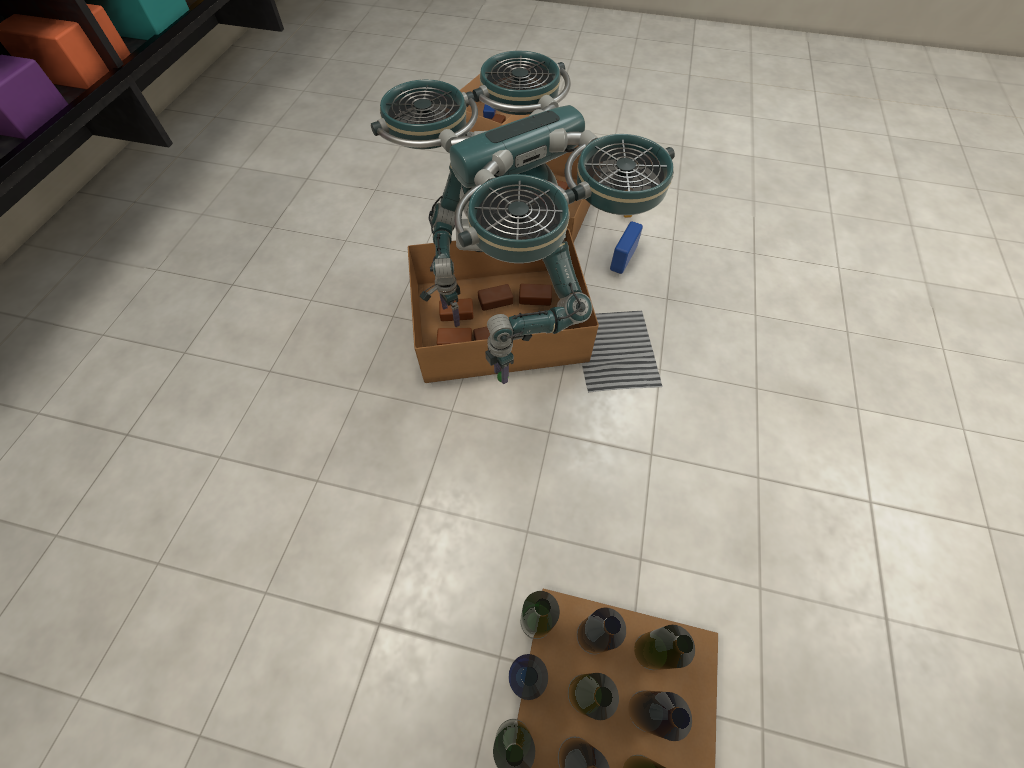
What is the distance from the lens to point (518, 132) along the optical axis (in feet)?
4.250

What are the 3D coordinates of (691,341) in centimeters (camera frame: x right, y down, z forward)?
(69.1, -16.4, 191.5)

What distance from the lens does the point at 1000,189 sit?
239.0 centimetres

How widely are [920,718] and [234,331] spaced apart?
97.48 inches

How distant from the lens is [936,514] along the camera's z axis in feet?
5.163

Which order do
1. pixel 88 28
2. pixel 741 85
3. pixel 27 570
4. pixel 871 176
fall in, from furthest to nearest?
pixel 741 85, pixel 871 176, pixel 88 28, pixel 27 570

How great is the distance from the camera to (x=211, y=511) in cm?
156.5

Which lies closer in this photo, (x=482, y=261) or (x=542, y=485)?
(x=542, y=485)

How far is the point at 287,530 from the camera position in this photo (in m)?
1.536

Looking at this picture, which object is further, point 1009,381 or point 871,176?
point 871,176

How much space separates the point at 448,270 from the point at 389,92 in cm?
51.4

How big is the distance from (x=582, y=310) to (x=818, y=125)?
2283mm

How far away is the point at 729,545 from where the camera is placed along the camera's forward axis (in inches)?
59.86

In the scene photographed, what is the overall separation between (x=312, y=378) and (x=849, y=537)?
186.1 cm

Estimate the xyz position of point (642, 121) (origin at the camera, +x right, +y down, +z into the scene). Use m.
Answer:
(0.698, -1.404, 2.661)

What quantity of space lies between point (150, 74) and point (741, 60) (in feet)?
10.257

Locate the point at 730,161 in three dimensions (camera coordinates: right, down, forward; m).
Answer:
(1.093, -1.113, 2.489)

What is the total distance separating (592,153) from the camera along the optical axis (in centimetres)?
130.4

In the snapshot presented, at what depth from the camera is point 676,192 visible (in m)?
2.365

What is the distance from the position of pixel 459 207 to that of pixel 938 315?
200.3 centimetres

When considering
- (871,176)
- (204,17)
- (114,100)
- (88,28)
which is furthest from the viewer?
(871,176)

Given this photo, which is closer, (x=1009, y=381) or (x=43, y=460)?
(x=43, y=460)

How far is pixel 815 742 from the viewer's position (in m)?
1.269
